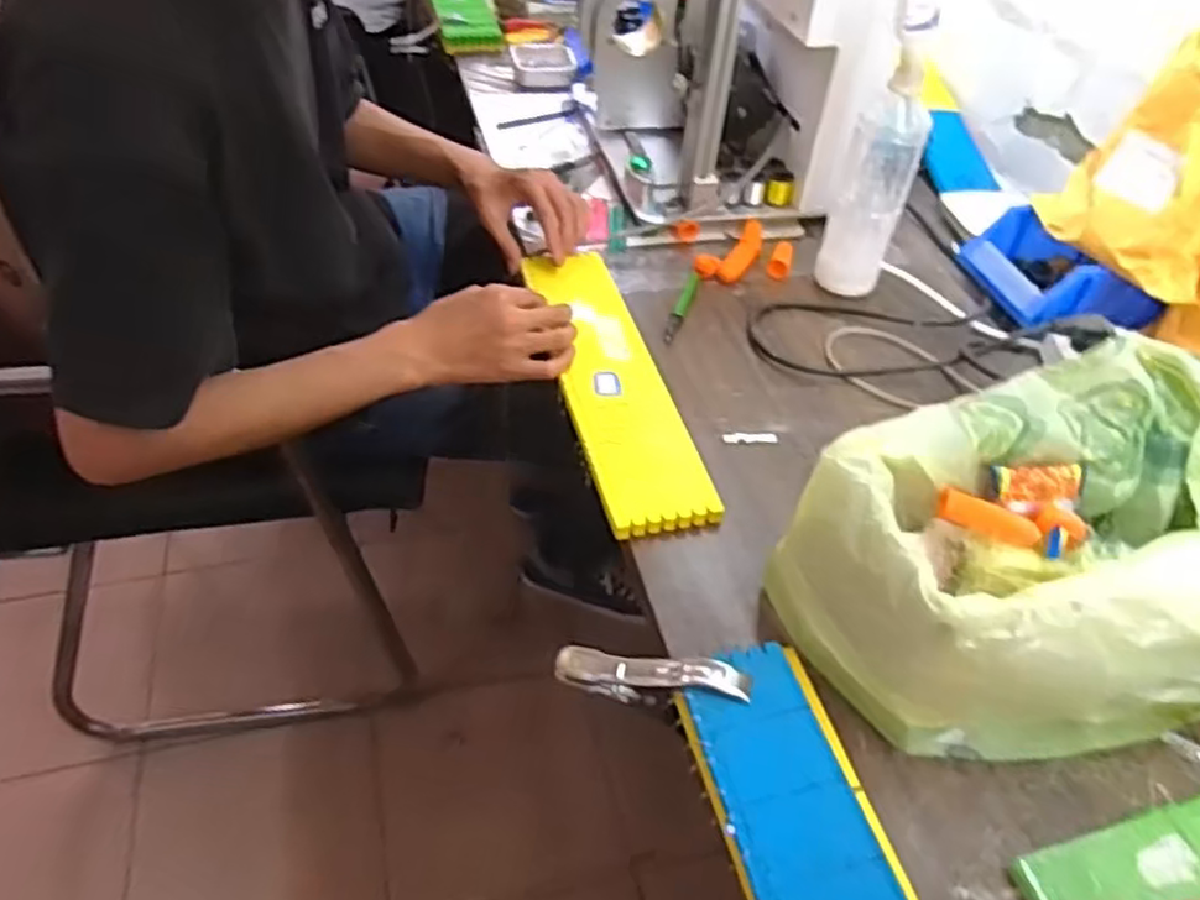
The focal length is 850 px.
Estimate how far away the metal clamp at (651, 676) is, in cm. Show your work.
Opposite edges: (554, 668), (750, 688)
Real size ≈ 11.9 cm
Apparent size = √((750 − 554)² + (688 − 668)²) = 197 px
Depth = focal length × real size / apparent size = 850 × 11.9 / 197 = 51.3 cm
